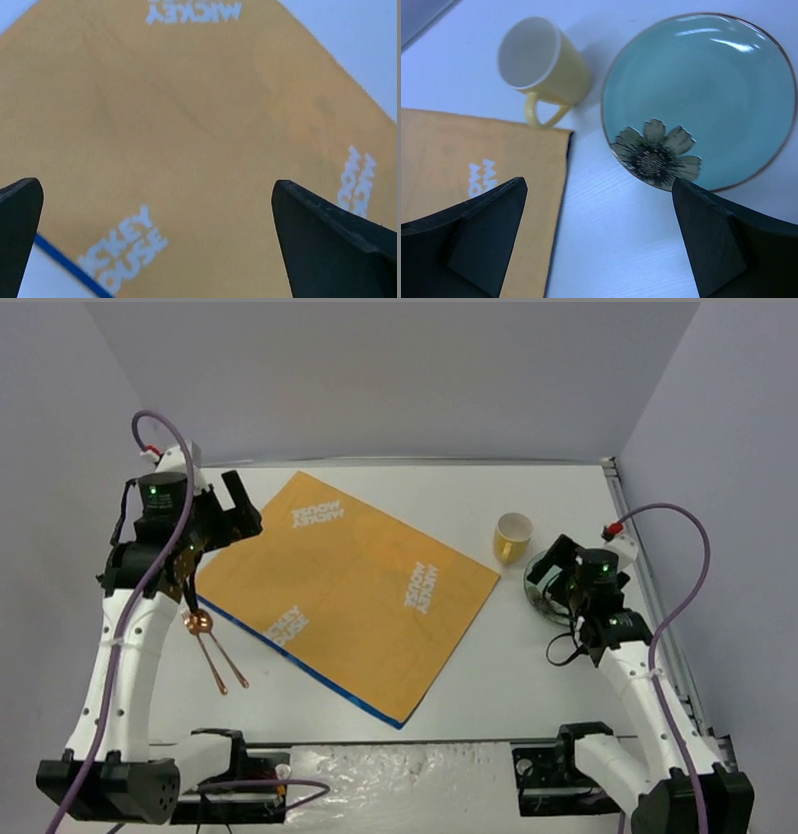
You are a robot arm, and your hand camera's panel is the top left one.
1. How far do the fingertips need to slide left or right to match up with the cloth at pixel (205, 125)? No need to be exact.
Roughly 45 millimeters to the right for the cloth at pixel (205, 125).
